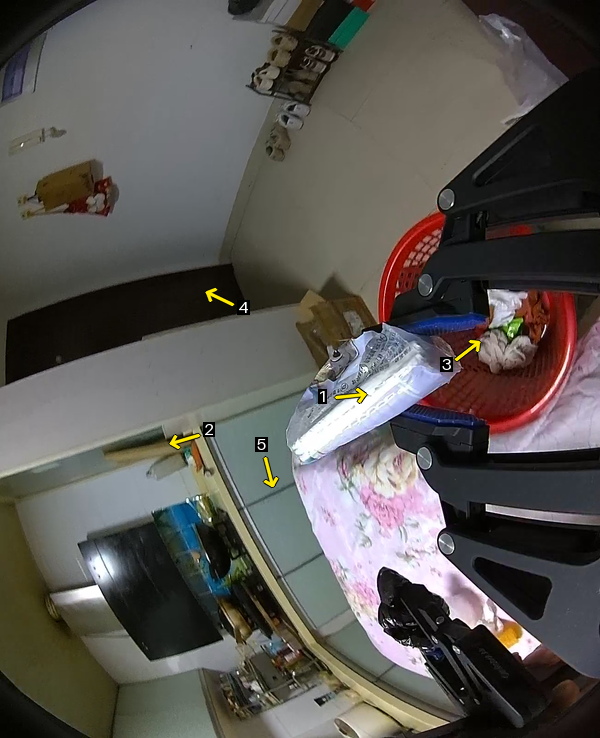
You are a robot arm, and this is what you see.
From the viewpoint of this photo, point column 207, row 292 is 211.8 centimetres away.
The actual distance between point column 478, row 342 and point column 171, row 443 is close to 113.4 centimetres.
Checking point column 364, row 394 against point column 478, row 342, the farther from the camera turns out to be point column 478, row 342.
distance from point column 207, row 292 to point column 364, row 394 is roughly 226.6 centimetres
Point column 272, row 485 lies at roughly 115.2 centimetres from the camera.
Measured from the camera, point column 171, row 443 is 107.2 centimetres away.
